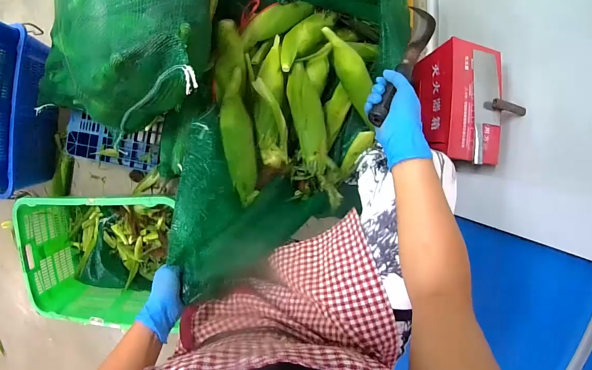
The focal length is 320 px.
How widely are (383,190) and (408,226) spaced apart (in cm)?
11.1

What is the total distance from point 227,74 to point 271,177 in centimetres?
25.7

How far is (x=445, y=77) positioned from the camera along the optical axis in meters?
0.85

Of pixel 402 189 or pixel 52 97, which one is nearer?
pixel 402 189

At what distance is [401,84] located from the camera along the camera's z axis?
0.41 m

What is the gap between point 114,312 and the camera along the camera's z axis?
103.3cm

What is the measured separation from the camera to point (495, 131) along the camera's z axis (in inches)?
31.74

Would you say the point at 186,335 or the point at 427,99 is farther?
the point at 427,99

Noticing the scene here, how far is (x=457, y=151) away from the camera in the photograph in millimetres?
813

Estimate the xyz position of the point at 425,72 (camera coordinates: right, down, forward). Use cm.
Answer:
(45.4, -37.2, 99.2)

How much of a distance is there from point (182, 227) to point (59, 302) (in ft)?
3.07

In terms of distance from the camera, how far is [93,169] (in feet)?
3.95

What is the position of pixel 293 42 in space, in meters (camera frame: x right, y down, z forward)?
(0.001, -0.344, 0.729)

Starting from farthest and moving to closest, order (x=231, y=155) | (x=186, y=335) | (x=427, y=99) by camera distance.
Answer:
(x=427, y=99), (x=231, y=155), (x=186, y=335)

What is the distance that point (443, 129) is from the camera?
0.88m

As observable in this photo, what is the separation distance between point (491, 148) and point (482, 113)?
0.348 ft

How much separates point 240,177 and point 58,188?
0.98 m

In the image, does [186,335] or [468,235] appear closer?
[186,335]

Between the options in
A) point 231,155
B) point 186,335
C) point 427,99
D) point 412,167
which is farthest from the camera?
point 427,99

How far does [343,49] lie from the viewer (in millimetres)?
759

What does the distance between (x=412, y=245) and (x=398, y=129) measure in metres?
0.14

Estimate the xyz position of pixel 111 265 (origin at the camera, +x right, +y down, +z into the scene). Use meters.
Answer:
(-0.708, 0.334, 1.081)

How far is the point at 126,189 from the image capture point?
118.3 centimetres
